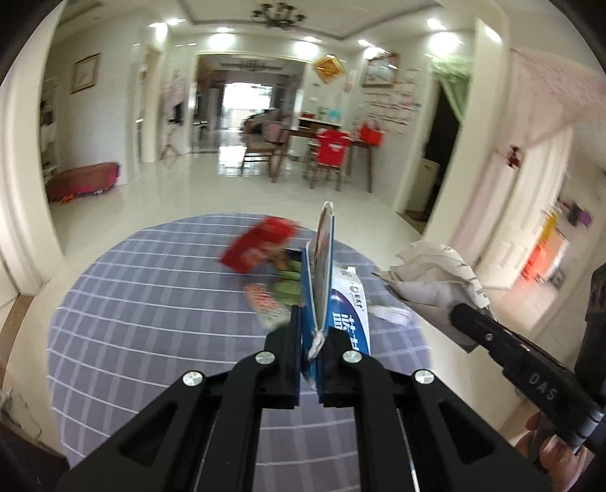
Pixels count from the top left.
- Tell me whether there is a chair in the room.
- Yes, there is a chair by the table at the back of the room.
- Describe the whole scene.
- A black gripper reaches over a grey checked surface with several packets on it, while a second gripper on the right holds some crumpled fabric. Behind them is a bright room with a pale shiny floor, a table and chairs, and pictures on the white walls.
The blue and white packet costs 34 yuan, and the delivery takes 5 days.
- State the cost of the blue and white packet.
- The blue and white packet costs 34 yuan.
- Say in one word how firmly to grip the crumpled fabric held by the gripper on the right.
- Gently
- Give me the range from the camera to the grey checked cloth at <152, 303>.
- It's roughly 0.271 meters from the lens.
